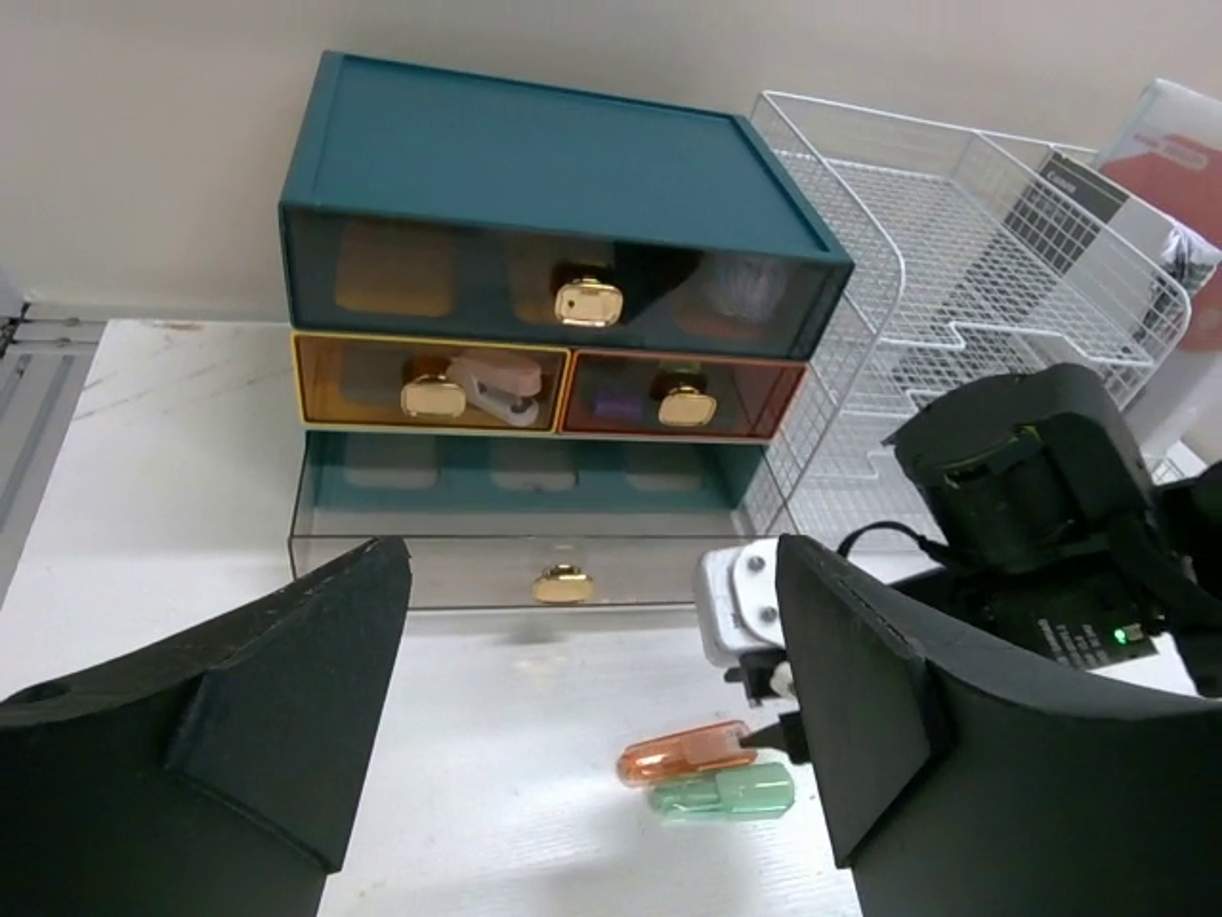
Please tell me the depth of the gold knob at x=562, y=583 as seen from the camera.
464 mm.
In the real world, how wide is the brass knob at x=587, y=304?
38 mm.
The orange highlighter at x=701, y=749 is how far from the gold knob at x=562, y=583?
129 mm.
